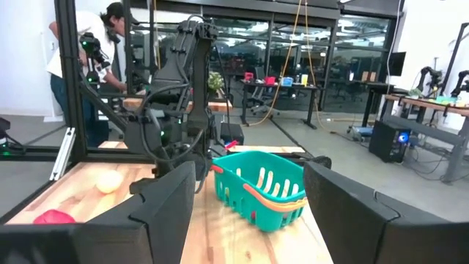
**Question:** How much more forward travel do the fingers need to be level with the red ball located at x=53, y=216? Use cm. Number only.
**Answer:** 21.8

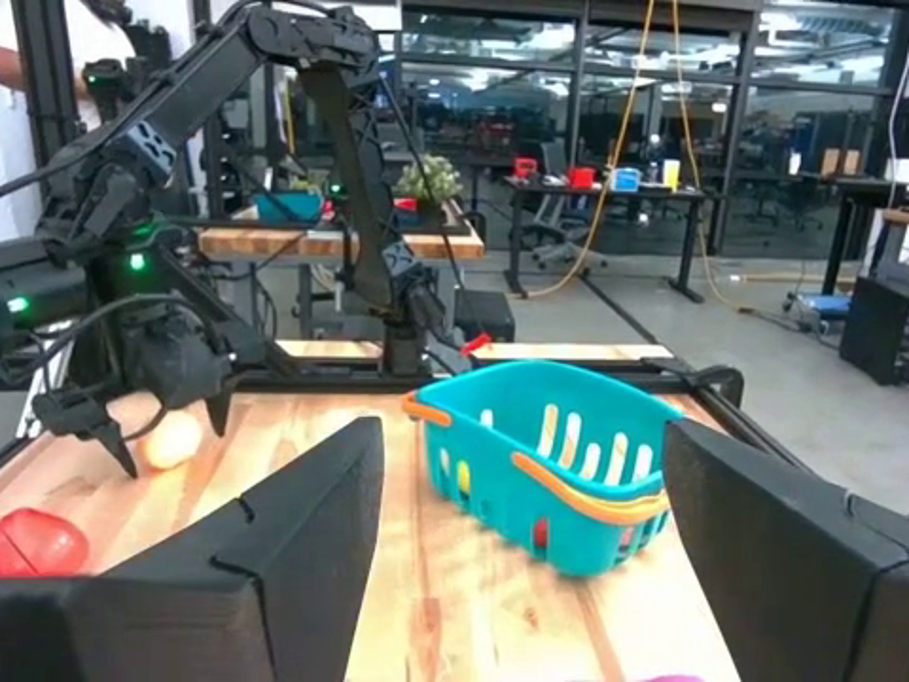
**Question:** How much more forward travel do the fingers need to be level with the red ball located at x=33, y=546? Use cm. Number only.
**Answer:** 21.7

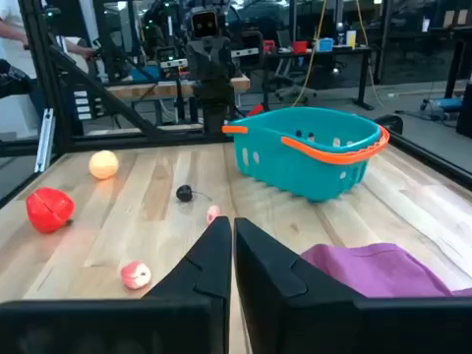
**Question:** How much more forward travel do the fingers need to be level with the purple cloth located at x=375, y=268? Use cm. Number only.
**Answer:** 16.8

